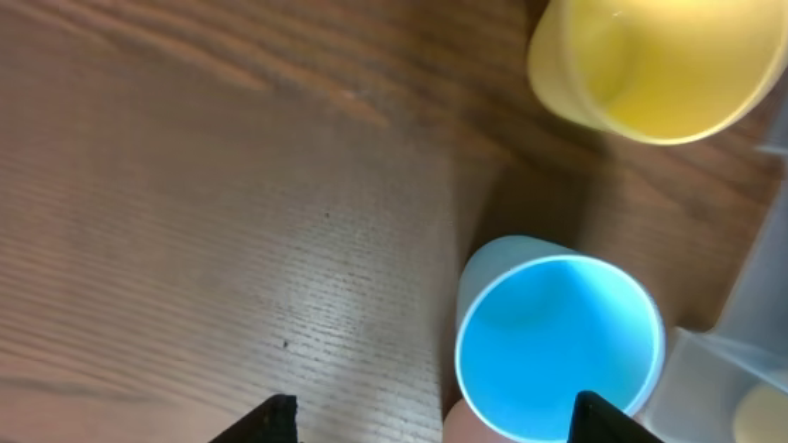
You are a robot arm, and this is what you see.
Query: If a hook dragged the yellow cup seen at (668, 64) horizontally until it reached the nearer side edge of the picture, would it move right or left?
Result: Right.
Query: With y pointing up, when moving the mouse from the yellow cup seen at (668, 64) to the blue cup seen at (558, 339), is the vertical offset positive or negative?
Result: Negative.
Query: If the robot grabbed at the view's centre and missed the yellow cup seen at (668, 64), which way should the next attempt move, left or right?
Result: Right.
